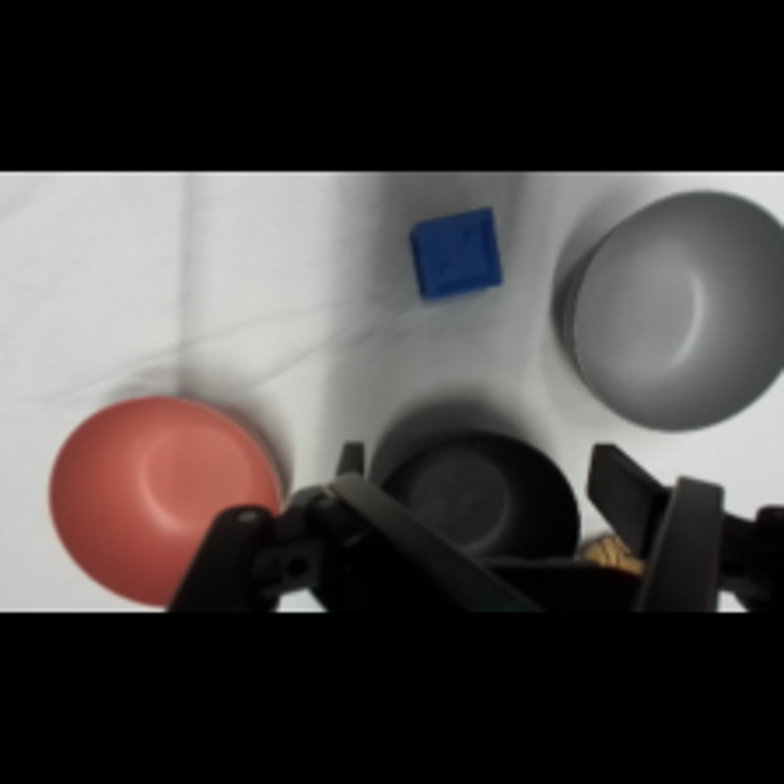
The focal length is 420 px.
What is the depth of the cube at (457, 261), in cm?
30.4
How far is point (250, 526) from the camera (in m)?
0.098
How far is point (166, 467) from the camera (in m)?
0.378
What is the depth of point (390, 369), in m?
0.372
